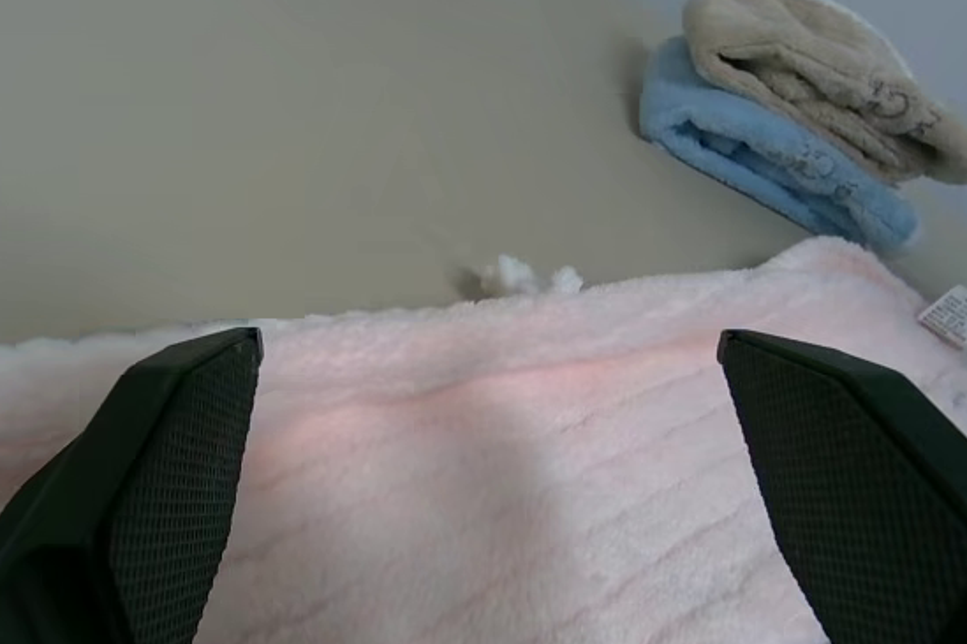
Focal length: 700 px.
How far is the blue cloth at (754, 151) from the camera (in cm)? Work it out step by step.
Physical size ≈ 15.7 cm
Opposite edges: (646, 75), (892, 249)
Size in pixels = sqrt((892 - 646)^2 + (249 - 75)^2) = 301 px
Distance from the camera = focal length * physical size / size in pixels = 700 * 15.7 / 301 = 36.5 cm
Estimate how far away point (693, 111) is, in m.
0.348
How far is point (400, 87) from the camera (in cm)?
29.2
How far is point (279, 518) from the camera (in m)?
0.130
